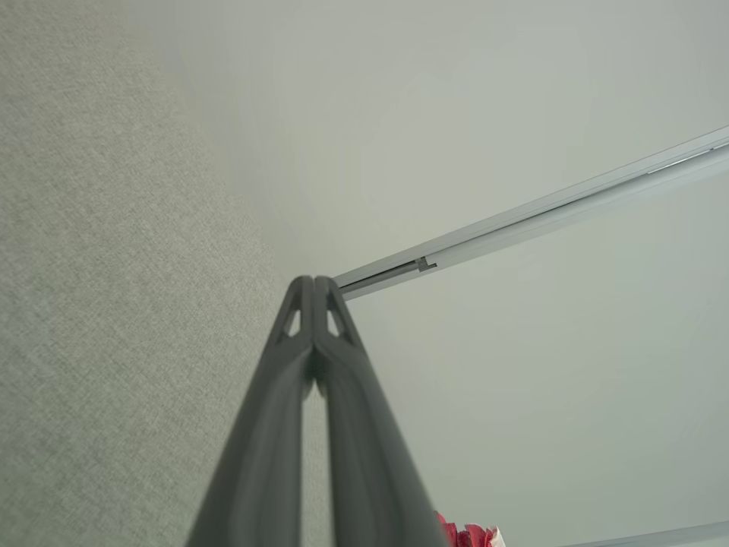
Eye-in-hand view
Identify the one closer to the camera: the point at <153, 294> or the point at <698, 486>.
The point at <153, 294>.
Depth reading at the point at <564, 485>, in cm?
99.3cm.
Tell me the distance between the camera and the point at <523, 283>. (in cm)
74.6cm.
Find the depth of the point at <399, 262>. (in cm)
74.2cm.
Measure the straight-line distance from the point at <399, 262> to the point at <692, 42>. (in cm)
54.6cm.
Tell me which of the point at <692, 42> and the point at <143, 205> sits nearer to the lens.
The point at <143, 205>.
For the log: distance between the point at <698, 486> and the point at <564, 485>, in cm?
27.2cm.
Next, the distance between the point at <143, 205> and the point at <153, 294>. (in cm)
6.0cm.
